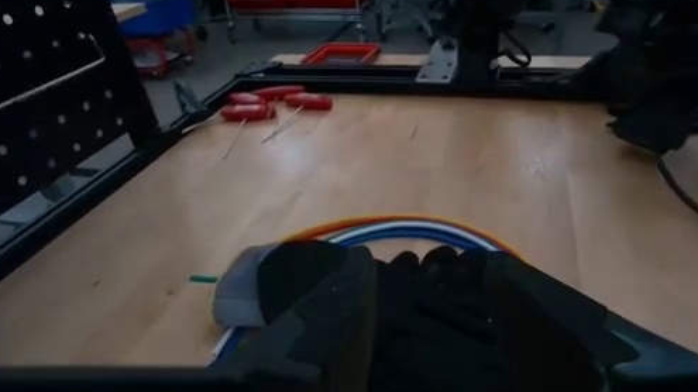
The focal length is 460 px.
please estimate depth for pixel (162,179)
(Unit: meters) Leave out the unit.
0.534
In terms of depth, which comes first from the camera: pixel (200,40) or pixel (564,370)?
pixel (564,370)
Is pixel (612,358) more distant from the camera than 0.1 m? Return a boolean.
false
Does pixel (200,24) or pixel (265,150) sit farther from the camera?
pixel (200,24)
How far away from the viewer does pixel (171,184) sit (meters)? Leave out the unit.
0.523
